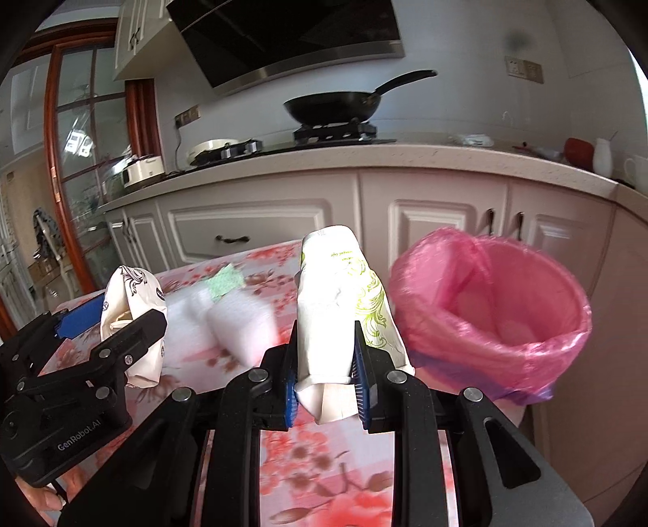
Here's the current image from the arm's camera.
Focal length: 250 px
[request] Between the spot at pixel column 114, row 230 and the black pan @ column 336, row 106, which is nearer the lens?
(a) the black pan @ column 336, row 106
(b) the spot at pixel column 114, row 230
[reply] (a) the black pan @ column 336, row 106
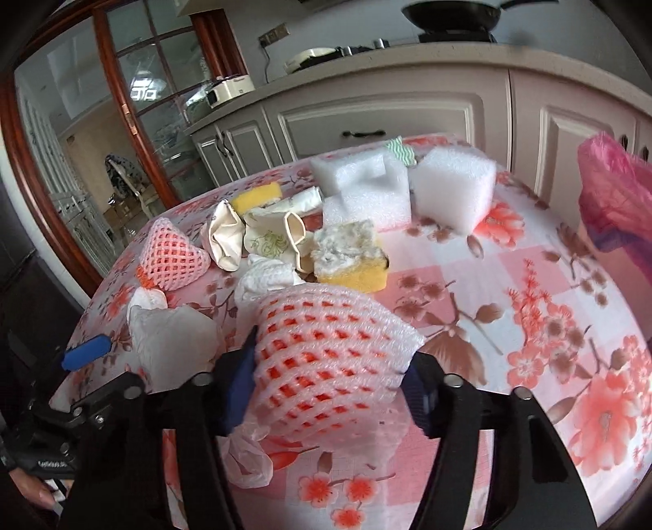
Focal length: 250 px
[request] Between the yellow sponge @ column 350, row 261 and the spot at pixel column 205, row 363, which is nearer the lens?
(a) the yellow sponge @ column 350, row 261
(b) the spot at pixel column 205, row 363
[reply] (b) the spot at pixel column 205, row 363
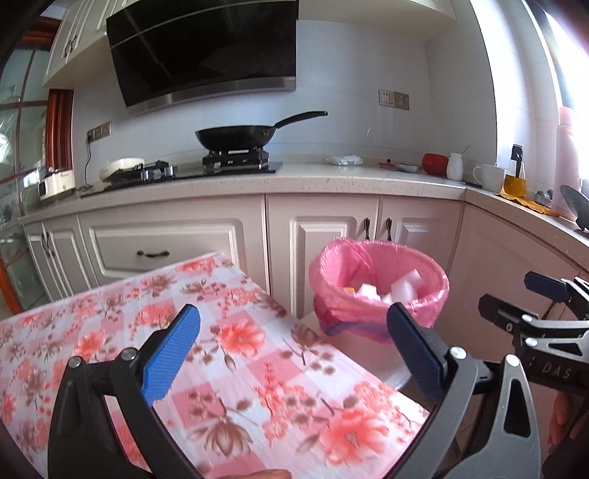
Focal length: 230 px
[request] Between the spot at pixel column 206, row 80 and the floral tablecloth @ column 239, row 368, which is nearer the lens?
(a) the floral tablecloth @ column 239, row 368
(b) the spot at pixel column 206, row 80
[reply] (a) the floral tablecloth @ column 239, row 368
